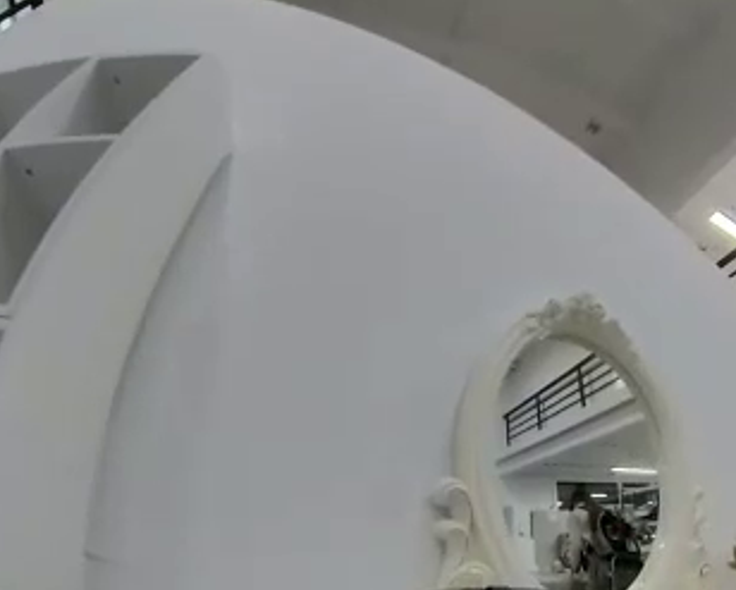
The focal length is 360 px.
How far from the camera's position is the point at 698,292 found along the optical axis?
976 millimetres

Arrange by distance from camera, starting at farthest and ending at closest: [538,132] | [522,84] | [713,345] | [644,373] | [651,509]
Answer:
[522,84] > [538,132] > [713,345] > [644,373] > [651,509]

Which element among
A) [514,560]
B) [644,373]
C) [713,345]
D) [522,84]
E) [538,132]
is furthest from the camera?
[522,84]

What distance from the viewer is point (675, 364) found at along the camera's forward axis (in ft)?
2.435

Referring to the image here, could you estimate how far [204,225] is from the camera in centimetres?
79.7

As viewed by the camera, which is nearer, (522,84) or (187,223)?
(187,223)

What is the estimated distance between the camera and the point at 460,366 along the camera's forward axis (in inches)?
26.11

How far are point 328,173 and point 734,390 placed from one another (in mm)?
1361

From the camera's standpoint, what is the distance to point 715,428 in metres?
0.629

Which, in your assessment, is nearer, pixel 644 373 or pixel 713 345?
pixel 644 373

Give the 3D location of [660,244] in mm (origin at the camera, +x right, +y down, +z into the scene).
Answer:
(1050, -259, 1087)

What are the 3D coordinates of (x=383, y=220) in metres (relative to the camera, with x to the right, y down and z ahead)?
(0.033, -0.171, 0.868)

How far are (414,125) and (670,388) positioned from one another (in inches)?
42.11

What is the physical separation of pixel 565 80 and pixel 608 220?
4092mm

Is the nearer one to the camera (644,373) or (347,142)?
(644,373)

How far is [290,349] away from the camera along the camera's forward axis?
649 millimetres

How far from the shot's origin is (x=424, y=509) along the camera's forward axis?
500 mm

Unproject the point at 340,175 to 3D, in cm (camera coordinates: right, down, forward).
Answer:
(-7.3, -29.6, 94.6)

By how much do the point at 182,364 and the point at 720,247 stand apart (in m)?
6.526

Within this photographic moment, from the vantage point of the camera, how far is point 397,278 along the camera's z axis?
0.771 meters

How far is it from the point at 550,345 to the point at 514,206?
0.458m

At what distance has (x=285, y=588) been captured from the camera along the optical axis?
16.57 inches

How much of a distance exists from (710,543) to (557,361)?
56.8 centimetres
